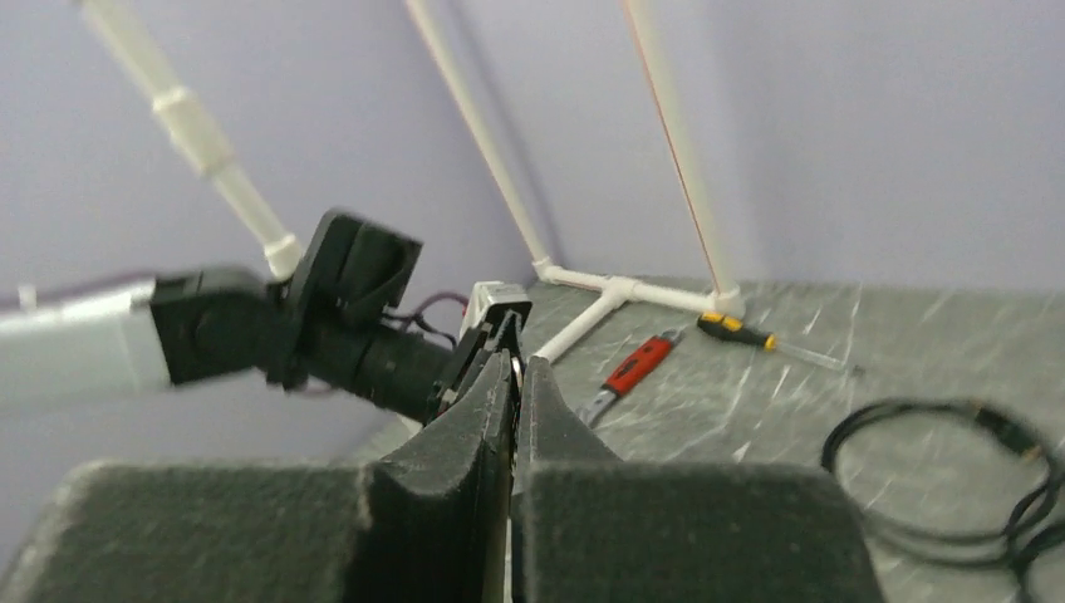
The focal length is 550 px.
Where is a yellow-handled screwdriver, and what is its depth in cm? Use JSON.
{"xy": [719, 325], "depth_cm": 66.0}
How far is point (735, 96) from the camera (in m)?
0.624
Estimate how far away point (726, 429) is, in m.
0.558
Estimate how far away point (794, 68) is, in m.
0.567
